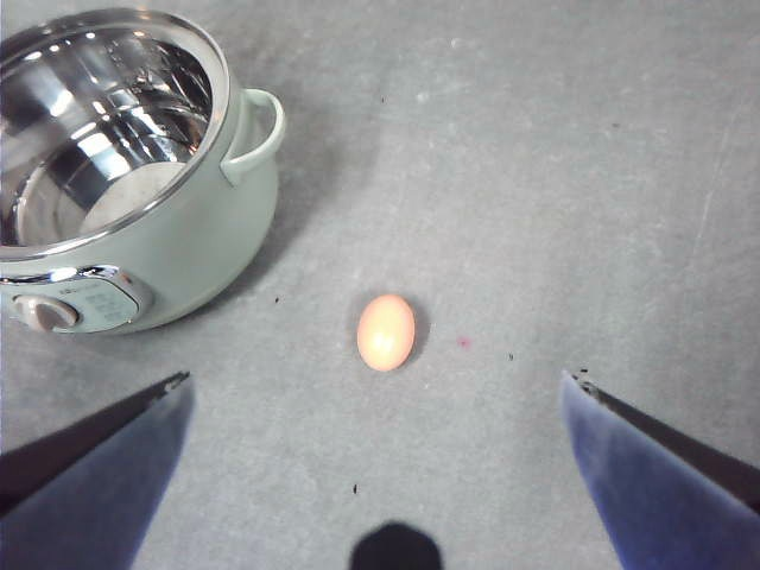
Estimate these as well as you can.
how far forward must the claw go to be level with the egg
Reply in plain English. Ignoring sideways offset, the egg is ahead of the fingertips along the approach axis by 0.231 metres.
